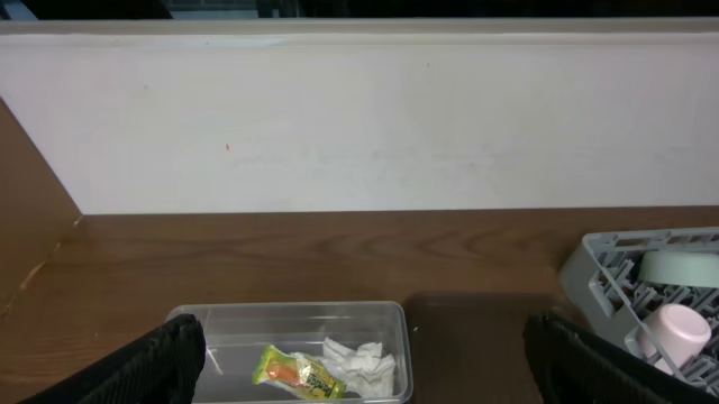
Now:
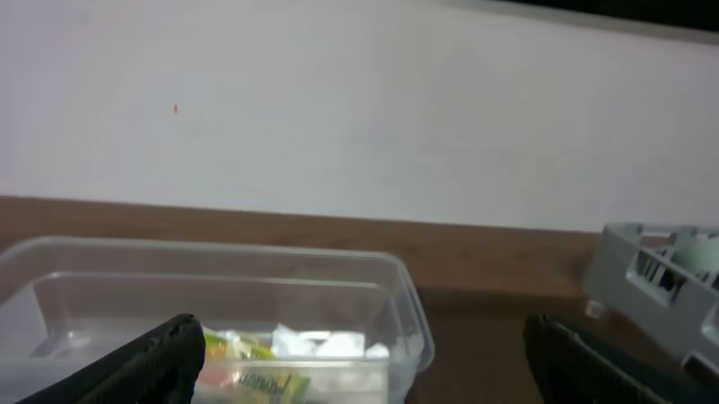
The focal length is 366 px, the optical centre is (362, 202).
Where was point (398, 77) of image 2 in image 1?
[409, 107]
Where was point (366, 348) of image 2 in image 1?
[382, 357]
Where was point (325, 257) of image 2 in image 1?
[350, 305]
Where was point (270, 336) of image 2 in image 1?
[321, 343]
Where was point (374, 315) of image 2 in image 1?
[386, 334]
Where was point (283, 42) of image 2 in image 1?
[305, 90]
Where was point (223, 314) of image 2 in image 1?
[289, 331]
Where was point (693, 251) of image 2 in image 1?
[651, 260]
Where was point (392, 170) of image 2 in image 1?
[409, 175]
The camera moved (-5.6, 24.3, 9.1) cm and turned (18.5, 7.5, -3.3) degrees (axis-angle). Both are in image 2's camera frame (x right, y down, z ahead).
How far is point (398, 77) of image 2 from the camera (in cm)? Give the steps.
Same point in image 1: (409, 107)
Lens distortion: small
Without the rotation = (409, 107) rotated by (-18.5, -7.5, 3.3) degrees = (362, 229)
Disparity in y = 229 - 77 = 152 px
Pixels from centre = 229 - 202 = 27 px
Depth = (focal length · move down - pixels from centre · move ahead) / disparity = (366 · 24.3 - 27 · 9.1) / 152 = (8893.8 - 245.7) / 152 = 8648.1 / 152 = 56.9 cm
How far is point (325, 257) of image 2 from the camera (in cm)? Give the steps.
Same point in image 1: (350, 305)
Lens distortion: small
Without the rotation = (350, 305) rotated by (-18.5, -7.5, 3.3) degrees = (284, 451)
Disparity in y = 451 - 257 = 194 px
Pixels from centre = 451 - 202 = 249 px
Depth = (focal length · move down - pixels from centre · move ahead) / disparity = (366 · 24.3 - 249 · 9.1) / 194 = (8893.8 - 2265.9) / 194 = 6627.9 / 194 = 34.2 cm
